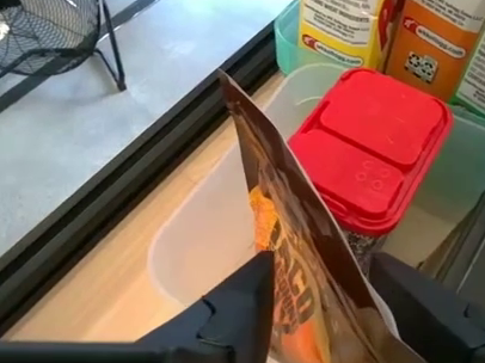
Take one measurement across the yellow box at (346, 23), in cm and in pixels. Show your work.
Real span ≈ 4.3 cm
Opposite edges: (299, 22), (391, 25)
Span in pixels = √((391 − 299)² + (25 − 22)²) = 92 px
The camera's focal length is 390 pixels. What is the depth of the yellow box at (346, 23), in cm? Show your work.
Distance = focal length × real span ÷ span in pixels = 390 × 4.3 ÷ 92 = 18.2 cm
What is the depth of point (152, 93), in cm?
139.4
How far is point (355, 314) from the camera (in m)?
0.079
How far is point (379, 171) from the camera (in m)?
0.132
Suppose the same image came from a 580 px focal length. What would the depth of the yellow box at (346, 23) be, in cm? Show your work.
Distance = focal length × real span ÷ span in pixels = 580 × 4.3 ÷ 92 = 27.1 cm
